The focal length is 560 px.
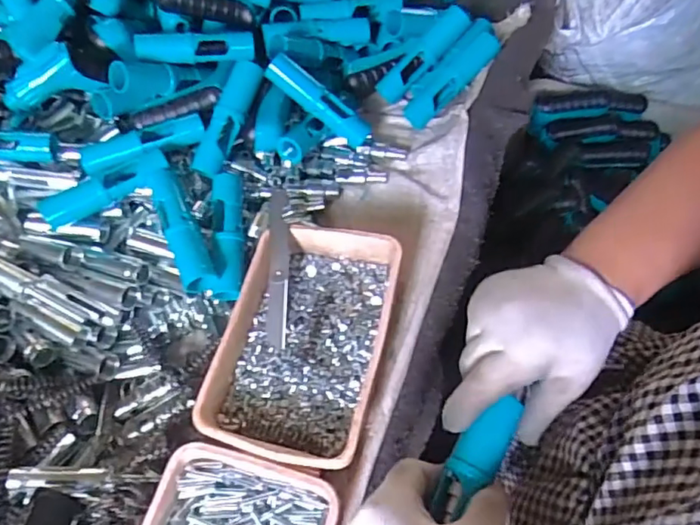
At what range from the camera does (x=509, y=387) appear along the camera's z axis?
0.336m

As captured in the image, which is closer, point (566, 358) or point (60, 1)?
point (566, 358)

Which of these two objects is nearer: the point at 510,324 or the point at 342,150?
the point at 510,324

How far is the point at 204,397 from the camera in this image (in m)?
0.458

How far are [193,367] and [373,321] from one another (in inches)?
6.44

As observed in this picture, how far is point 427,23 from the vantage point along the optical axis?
0.599 meters

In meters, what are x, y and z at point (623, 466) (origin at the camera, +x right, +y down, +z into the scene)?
(0.153, 0.114, 0.314)

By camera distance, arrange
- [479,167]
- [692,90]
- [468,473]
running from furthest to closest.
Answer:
[692,90]
[479,167]
[468,473]

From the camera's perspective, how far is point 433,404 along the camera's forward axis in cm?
50.1

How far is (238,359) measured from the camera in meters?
0.498

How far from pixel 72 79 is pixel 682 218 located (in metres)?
0.576

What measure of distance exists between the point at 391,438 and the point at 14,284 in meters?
0.350

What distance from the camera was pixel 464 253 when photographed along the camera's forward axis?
21.09 inches

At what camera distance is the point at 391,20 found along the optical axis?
22.99 inches

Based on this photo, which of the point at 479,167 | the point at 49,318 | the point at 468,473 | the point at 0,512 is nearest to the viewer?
the point at 468,473

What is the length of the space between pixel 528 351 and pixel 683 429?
8.6 cm

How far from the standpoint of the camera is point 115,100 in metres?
0.568

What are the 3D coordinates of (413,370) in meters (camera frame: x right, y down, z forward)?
(0.054, 0.092, 0.477)

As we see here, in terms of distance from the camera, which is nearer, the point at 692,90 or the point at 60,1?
the point at 60,1

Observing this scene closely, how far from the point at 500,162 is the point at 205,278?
0.319 meters

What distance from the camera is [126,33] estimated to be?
583 mm

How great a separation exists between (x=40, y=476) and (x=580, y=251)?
433 mm

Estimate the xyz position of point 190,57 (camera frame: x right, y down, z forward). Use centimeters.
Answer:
(-16.9, -21.7, 59.3)
